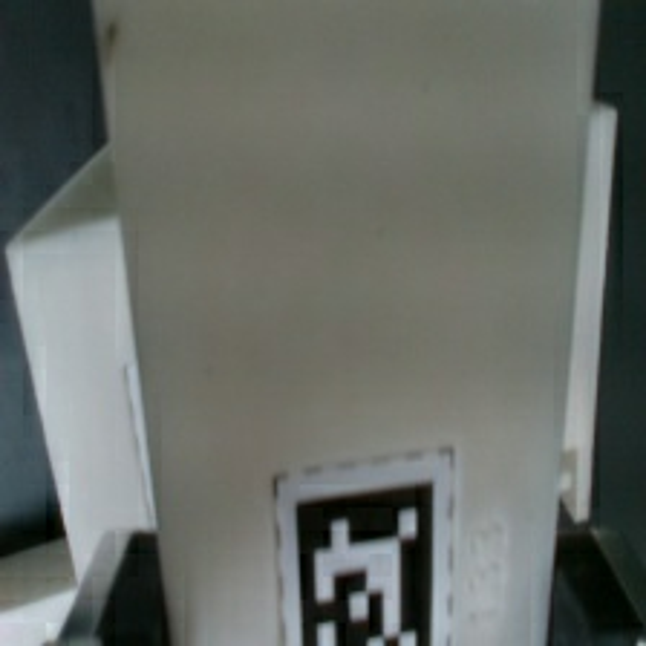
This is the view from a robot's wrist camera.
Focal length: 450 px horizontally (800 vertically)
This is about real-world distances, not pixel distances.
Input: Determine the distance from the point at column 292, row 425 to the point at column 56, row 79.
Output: 7.9 in
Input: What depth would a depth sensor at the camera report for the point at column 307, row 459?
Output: 2.8 in
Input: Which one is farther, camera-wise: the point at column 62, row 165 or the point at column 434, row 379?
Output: the point at column 62, row 165
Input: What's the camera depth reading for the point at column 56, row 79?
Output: 8.3 in
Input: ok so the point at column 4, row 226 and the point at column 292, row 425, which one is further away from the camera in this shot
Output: the point at column 4, row 226
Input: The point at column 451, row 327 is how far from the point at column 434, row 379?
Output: 0.2 in
